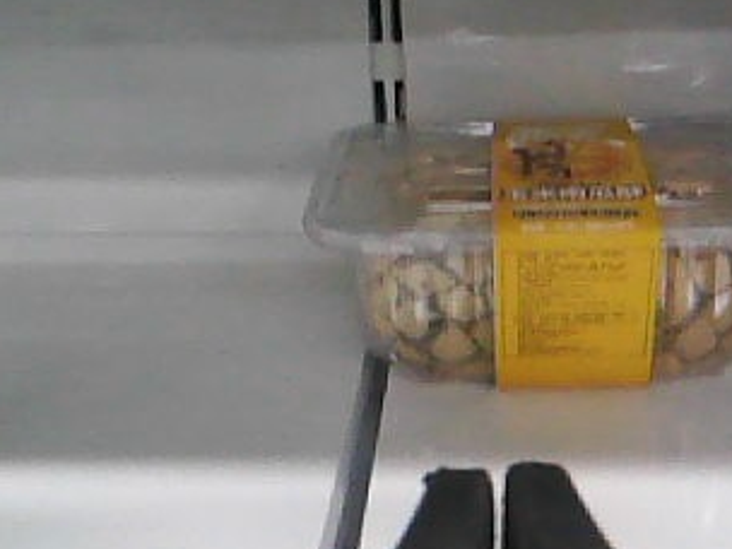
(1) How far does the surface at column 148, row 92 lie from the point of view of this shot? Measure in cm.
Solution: 69.1 cm
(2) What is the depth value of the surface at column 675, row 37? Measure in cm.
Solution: 63.5 cm
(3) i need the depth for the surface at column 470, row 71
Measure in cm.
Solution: 65.9 cm
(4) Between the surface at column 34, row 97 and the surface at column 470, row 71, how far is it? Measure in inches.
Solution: 9.7 in
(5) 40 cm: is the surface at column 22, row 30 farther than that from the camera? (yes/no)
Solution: yes
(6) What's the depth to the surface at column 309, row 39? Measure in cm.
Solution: 66.5 cm
